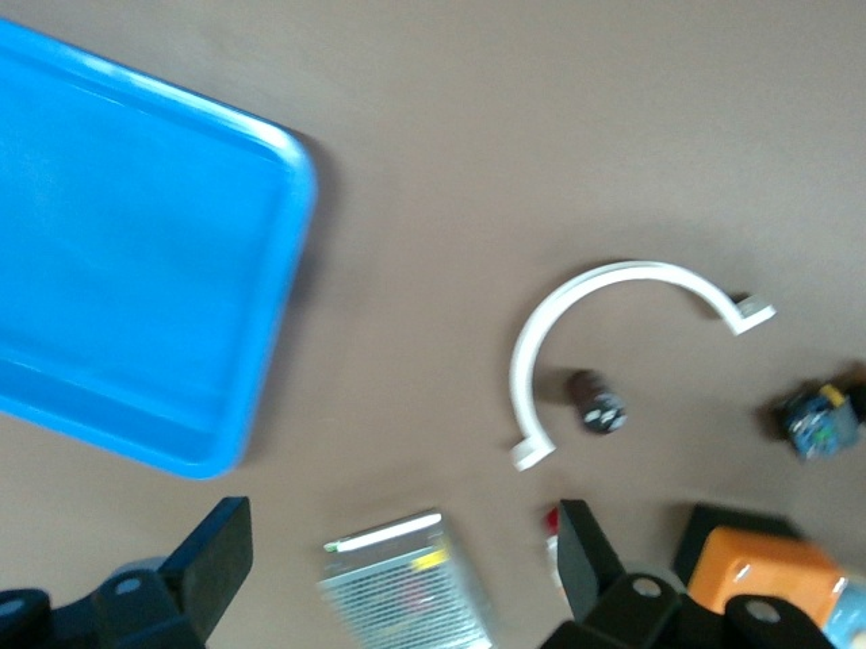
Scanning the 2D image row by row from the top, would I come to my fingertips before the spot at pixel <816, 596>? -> Yes.
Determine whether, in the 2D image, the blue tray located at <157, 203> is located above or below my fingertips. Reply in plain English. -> In the 2D image, the blue tray located at <157, 203> is above the fingertips.
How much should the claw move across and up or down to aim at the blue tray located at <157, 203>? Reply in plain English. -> Jog 0.183 m left and 0.132 m up.
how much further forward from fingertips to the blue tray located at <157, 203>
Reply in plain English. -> 0.206 m ahead.
